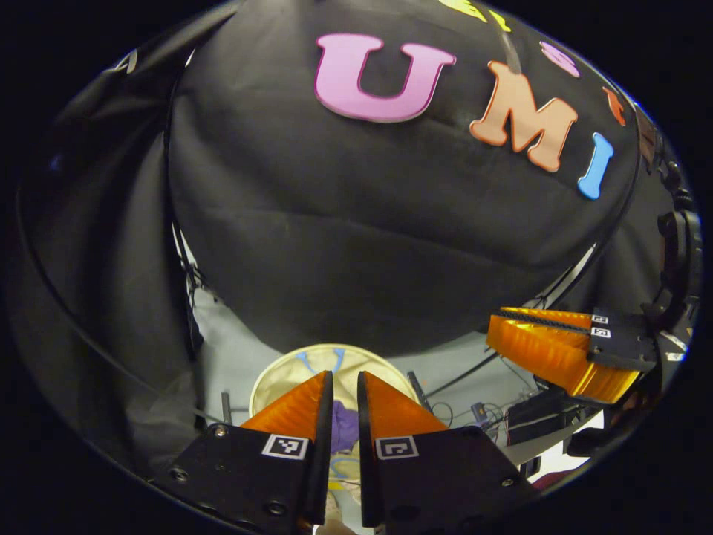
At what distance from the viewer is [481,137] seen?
41.9 centimetres

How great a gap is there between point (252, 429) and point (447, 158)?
0.60 m

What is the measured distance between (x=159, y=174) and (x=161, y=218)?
0.14m

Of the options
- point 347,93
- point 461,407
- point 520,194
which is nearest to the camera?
point 347,93

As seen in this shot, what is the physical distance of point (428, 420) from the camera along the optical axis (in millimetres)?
89

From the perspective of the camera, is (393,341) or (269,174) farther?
(393,341)

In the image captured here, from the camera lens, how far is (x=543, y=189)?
49.7 cm

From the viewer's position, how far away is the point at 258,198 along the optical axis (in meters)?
0.51

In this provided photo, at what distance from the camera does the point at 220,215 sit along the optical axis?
52.8cm

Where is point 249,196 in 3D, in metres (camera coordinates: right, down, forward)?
(-0.257, -0.195, 0.507)

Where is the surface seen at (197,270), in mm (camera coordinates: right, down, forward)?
(-533, 8, 673)

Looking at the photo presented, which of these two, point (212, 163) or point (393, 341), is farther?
point (393, 341)

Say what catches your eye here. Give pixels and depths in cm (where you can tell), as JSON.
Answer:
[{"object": "purple clothes", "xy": [343, 426]}, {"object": "round cream hamper", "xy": [278, 371]}, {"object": "pale floor", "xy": [229, 357], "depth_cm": 72.0}]

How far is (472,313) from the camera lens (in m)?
0.73

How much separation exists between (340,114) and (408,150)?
173 mm

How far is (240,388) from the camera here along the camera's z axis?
2.119 feet

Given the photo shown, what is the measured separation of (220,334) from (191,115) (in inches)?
32.97

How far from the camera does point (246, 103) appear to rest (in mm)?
358
